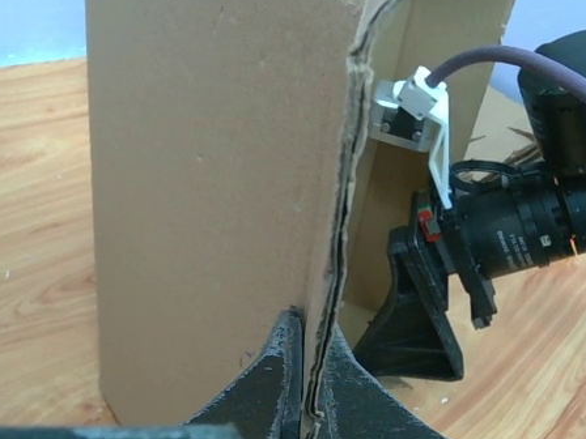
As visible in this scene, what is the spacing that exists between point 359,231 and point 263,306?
24.1cm

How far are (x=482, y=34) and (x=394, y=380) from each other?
0.248 m

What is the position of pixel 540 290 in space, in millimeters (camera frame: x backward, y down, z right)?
(-545, 71, 245)

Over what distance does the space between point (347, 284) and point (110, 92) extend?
10.51 inches

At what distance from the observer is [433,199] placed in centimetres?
32.0

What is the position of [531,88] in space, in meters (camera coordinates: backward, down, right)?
(-0.275, -0.064, 0.117)

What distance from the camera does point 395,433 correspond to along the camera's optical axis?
73mm

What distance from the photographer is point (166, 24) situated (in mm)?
165

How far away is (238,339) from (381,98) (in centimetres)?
18.7

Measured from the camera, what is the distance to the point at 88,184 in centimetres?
51.2

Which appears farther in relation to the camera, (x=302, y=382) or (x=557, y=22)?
(x=557, y=22)

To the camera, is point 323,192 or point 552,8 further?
point 552,8

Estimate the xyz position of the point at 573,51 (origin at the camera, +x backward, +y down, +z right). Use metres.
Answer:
(-0.272, -0.081, 0.135)

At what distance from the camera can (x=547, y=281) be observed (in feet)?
1.841

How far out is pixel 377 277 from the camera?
1.359 feet

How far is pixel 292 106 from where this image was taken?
0.426 feet

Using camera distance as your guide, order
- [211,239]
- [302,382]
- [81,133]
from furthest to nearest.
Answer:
[81,133]
[211,239]
[302,382]

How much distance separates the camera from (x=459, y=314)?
0.490 m

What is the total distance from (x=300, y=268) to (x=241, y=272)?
0.098 ft

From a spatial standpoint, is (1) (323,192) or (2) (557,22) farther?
(2) (557,22)

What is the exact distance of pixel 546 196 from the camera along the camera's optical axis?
308mm

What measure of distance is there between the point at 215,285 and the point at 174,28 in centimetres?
7.8

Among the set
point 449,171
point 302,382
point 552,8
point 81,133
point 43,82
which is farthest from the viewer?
point 552,8
